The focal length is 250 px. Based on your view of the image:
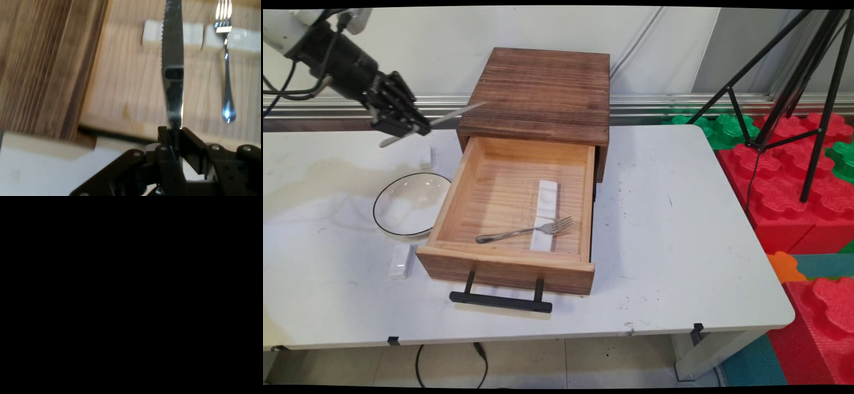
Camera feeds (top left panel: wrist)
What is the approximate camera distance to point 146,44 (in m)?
0.455

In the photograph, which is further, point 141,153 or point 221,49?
point 221,49

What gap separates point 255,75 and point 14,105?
385mm

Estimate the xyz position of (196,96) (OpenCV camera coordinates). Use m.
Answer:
(0.115, -0.003, 0.429)

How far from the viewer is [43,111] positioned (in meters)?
0.327

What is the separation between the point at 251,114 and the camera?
0.414 m

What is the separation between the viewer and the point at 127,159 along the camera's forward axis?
5.11 inches

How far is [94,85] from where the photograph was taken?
449mm

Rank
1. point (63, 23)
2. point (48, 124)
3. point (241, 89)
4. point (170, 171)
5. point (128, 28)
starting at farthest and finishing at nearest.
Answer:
1. point (128, 28)
2. point (241, 89)
3. point (63, 23)
4. point (48, 124)
5. point (170, 171)

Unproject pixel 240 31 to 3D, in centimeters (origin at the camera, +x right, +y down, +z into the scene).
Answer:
(18.9, -11.5, 43.1)

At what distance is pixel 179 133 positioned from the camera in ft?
0.571

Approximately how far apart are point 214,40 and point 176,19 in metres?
0.288

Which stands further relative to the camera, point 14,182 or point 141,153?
point 14,182

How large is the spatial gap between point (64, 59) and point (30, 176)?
0.748 ft

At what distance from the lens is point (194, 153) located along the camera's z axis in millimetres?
150

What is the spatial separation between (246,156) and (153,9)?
40.2 cm

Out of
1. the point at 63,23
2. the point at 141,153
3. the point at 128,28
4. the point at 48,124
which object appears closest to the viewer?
the point at 141,153

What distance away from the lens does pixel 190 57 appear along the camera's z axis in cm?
44.7

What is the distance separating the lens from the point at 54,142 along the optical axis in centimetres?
44.8

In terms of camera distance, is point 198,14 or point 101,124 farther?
point 198,14

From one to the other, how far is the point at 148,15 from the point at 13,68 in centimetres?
26.3

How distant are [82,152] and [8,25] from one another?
236 millimetres

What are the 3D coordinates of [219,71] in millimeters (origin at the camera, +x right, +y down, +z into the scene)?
(156, -46, 435)
